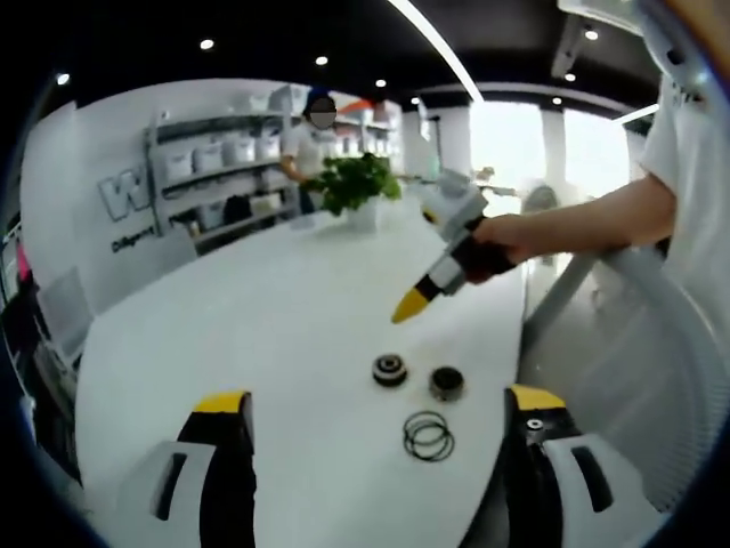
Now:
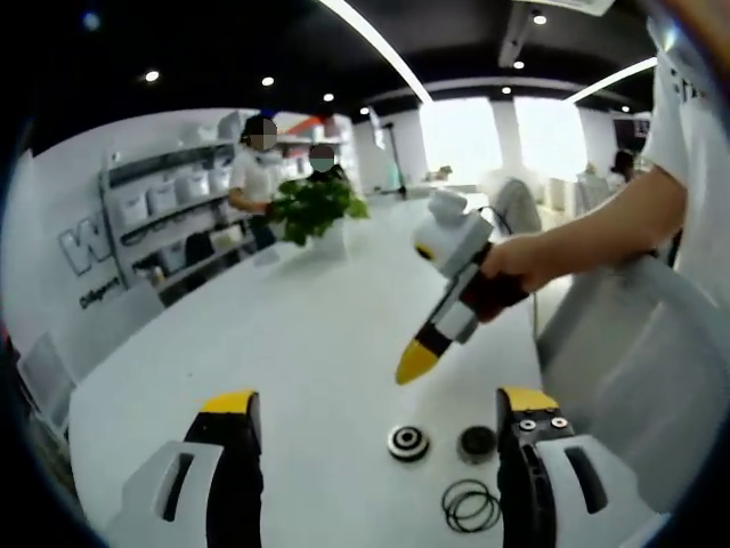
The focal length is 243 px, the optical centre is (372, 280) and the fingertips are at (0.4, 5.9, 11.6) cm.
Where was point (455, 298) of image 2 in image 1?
[448, 254]
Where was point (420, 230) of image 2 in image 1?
[428, 198]
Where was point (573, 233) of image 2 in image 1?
[562, 218]
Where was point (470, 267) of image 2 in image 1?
[463, 232]
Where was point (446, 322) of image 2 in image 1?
[438, 273]
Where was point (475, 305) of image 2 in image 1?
[464, 263]
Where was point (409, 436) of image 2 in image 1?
[391, 363]
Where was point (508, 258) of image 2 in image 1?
[498, 230]
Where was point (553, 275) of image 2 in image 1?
[540, 252]
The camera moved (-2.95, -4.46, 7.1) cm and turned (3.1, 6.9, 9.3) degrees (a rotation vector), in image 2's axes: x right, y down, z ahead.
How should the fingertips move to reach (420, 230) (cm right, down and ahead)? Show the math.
In image 1: (428, 198)
Lens distortion: small
Corrected for the turn = (428, 198) rotated by (-3.1, -6.9, -9.3) degrees = (385, 208)
Parallax in x = 385 - 420 = -35 px
Pixels from centre = 385 - 372 = 13 px
Depth = (focal length · move right - pixels from centre · move ahead) / parallax = (243 · (-2.95) - 13 · 7.1) / (-35) = (-716.85 - 92.3) / (-35) = -809.15 / (-35) = 23.1 cm
Right of the camera ≈ 4.7 cm
Down from the camera ≈ -4.9 cm
From the fingertips = (right, down, depth) - fingertips = (4.7, -4.9, 23.1) - (0.4, 5.9, 11.6) = (4.3, -10.8, 11.5) cm
Would the fingertips close on that exact spot? no
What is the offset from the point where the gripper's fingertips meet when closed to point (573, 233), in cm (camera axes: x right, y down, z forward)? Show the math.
In image 1: (562, 218)
Lens distortion: too large to triangulate
Estimated depth ≈ 17.9 cm
Right of the camera ≈ 20.2 cm
Down from the camera ≈ -4.7 cm
From the fingertips = (right, down, depth) - fingertips = (20.2, -4.7, 17.9) - (0.4, 5.9, 11.6) = (19.8, -10.6, 6.3) cm
Would the fingertips close on that exact spot? no
